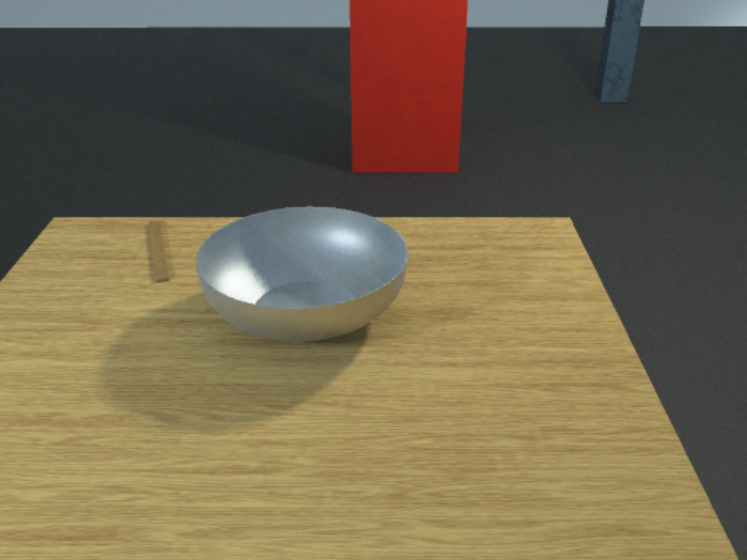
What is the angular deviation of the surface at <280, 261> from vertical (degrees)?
52
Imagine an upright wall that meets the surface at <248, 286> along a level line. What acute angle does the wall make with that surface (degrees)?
59
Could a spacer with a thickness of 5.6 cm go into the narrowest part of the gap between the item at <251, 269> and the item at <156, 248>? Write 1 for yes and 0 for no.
1
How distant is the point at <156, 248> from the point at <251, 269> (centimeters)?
15.6
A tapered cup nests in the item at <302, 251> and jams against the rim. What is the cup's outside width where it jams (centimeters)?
22.2
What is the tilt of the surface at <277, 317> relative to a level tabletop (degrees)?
86
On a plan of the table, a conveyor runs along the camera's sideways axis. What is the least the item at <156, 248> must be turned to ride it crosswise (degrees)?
17
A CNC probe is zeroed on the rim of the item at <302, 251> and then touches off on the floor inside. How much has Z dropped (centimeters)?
7.2
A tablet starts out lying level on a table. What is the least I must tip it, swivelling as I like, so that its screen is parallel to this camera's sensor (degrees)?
59
